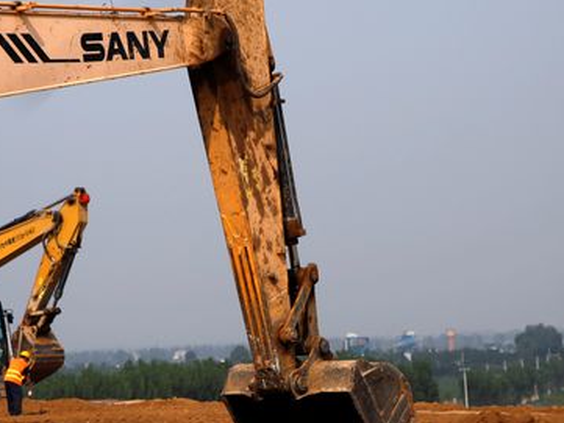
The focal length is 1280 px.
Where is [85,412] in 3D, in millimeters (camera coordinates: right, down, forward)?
(-3555, 3642, 23195)

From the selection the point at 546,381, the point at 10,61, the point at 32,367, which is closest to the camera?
the point at 10,61

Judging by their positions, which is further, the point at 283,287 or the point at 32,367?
the point at 32,367

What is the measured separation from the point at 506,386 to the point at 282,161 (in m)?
51.1

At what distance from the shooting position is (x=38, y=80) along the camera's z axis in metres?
9.26

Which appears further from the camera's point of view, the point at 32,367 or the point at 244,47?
the point at 32,367

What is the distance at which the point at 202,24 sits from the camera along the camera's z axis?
10.4 metres

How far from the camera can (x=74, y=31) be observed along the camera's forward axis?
31.5 ft

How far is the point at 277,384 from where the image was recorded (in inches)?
384

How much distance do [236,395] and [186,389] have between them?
1422 inches

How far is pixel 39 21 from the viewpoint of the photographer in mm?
9313

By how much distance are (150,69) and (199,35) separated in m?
0.55

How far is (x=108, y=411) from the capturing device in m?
23.3

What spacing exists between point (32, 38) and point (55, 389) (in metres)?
41.0

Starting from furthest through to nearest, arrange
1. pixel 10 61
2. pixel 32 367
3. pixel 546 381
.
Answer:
pixel 546 381, pixel 32 367, pixel 10 61

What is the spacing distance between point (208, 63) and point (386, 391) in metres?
3.00

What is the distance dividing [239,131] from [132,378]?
1510 inches

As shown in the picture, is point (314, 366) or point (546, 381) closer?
point (314, 366)

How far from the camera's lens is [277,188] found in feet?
34.3

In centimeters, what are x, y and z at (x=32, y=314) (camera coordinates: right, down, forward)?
(-420, 174, 2166)

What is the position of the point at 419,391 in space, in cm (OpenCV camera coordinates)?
(464, 607, 4310)

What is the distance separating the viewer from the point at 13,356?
2245 cm

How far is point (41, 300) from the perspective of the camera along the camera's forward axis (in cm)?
2173
